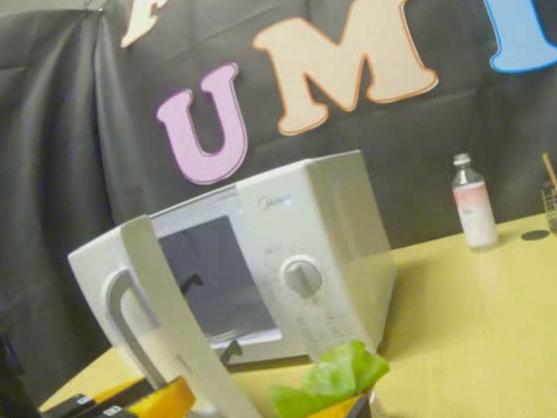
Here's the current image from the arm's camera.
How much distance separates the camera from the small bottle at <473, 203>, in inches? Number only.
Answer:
23.0
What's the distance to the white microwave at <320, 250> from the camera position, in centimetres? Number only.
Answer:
36.8
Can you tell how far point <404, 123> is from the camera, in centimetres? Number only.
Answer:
73.5
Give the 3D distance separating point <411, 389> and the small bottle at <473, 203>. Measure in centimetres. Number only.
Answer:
42.1
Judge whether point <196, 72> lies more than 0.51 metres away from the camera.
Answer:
Yes
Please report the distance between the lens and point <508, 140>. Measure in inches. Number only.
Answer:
25.5
